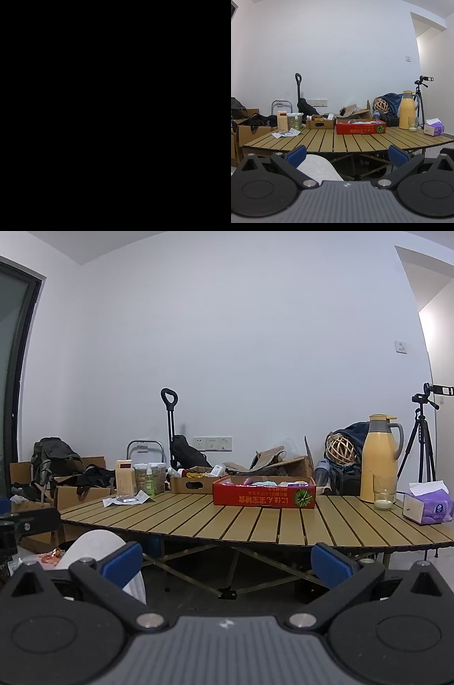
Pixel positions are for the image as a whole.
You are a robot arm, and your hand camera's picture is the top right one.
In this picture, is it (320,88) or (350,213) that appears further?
(320,88)

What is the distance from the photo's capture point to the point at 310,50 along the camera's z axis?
1.510 meters

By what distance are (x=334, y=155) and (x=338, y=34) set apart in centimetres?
156.3

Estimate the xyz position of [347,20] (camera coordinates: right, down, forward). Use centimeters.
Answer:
(5.8, -132.3, 151.1)

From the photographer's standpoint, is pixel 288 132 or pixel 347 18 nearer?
pixel 288 132

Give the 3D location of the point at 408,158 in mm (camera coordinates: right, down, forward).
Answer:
(55, 39, 92)

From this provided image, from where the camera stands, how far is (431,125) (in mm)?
669

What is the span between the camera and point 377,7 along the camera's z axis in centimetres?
151.9

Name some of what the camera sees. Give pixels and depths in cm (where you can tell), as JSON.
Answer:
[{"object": "red box", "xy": [360, 129], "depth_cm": 79.8}, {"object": "tissue box", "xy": [433, 129], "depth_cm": 64.4}, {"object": "glass", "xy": [413, 124]}, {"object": "slatted table", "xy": [348, 142], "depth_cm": 64.0}, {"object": "yellow jug", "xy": [407, 109], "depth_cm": 89.7}]

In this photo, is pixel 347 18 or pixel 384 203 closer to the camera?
pixel 384 203

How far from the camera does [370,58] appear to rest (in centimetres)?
157.0

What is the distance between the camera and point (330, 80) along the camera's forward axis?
155.6cm

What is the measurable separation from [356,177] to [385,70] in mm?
1419

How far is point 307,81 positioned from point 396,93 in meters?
1.181

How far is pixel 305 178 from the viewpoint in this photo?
2.51 inches

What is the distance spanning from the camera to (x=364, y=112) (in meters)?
1.135

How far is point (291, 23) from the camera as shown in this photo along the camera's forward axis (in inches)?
57.04

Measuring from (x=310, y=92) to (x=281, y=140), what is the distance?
0.999m
